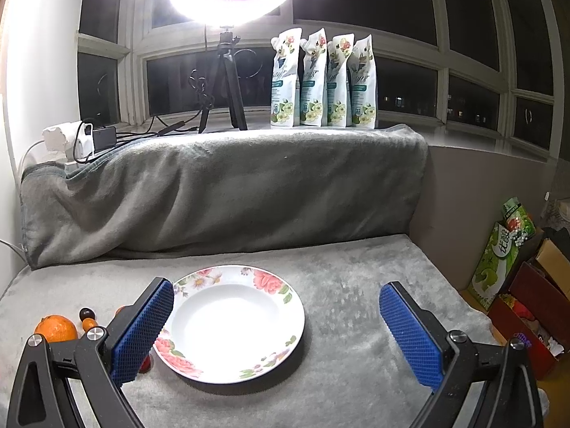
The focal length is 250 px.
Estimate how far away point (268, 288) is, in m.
0.31
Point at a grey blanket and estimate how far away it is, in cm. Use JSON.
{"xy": [212, 186], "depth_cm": 36.5}
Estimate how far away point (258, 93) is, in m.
1.05
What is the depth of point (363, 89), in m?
0.49
